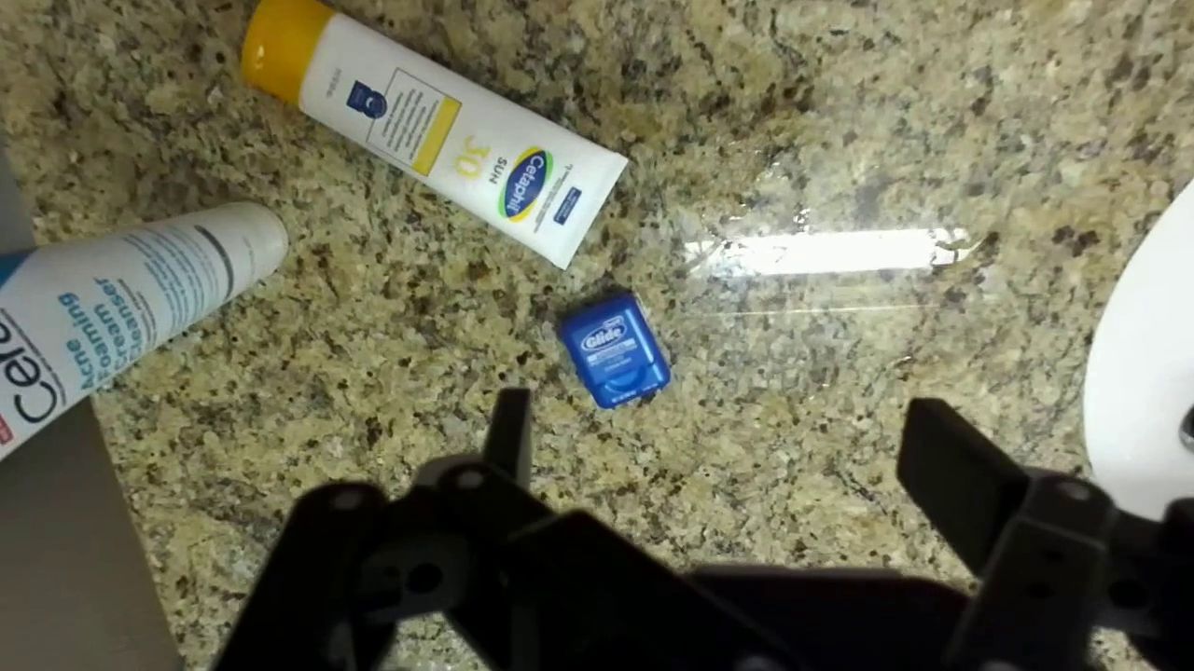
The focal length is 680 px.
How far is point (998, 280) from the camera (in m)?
0.33
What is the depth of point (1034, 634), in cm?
7.5
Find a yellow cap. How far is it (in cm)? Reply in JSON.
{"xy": [284, 48], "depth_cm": 27.9}
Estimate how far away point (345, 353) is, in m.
0.36
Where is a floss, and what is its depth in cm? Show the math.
Position in the image: (616, 350)
Endpoints: (591, 302), (636, 398)
Apparent size = sqrt((636 - 591)^2 + (398 - 302)^2) = 106 px
True size: about 5.2 cm
Distance = focal length * true size / apparent size = 680 * 5.2 / 106 = 33.4 cm
